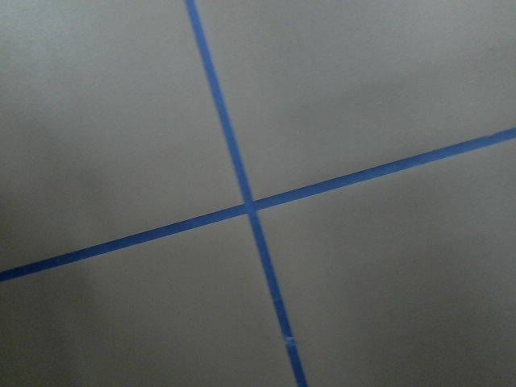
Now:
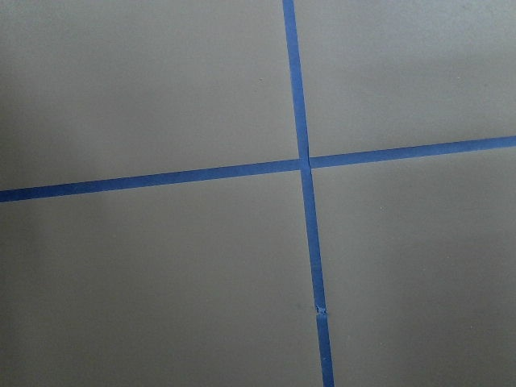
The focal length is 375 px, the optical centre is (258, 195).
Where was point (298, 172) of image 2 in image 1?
[245, 216]
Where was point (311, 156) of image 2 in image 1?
[254, 199]
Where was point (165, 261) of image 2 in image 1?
[142, 314]
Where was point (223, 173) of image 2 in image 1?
[179, 228]
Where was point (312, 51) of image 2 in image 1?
[239, 105]
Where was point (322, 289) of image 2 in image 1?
[285, 320]
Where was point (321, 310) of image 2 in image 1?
[288, 338]
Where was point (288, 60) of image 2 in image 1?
[219, 118]
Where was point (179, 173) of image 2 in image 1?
[141, 234]
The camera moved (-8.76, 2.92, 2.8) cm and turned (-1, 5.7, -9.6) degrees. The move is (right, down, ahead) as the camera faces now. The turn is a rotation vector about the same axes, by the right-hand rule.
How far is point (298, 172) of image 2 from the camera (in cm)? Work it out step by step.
Same point in image 1: (245, 216)
Lens distortion: small
With the camera's turn undone = (245, 216) rotated by (1, -5.7, 9.6) degrees = (205, 204)
Disparity in x = 205 - 298 = -93 px
Pixels from centre = 205 - 258 = -53 px
Depth = (focal length · move right - pixels from centre · move ahead) / disparity = (375 · (-8.76) - (-53) · 2.8) / (-93) = (-3285 - (-148.4)) / (-93) = -3136.6 / (-93) = 33.7 cm
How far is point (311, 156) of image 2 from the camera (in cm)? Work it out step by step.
Same point in image 1: (254, 199)
Lens distortion: small
With the camera's turn undone = (254, 199) rotated by (1, -5.7, 9.6) degrees = (217, 189)
Disparity in x = 217 - 311 = -94 px
Pixels from centre = 217 - 258 = -41 px
Depth = (focal length · move right - pixels from centre · move ahead) / disparity = (375 · (-8.76) - (-41) · 2.8) / (-94) = (-3285 - (-114.8)) / (-94) = -3170.2 / (-94) = 33.7 cm
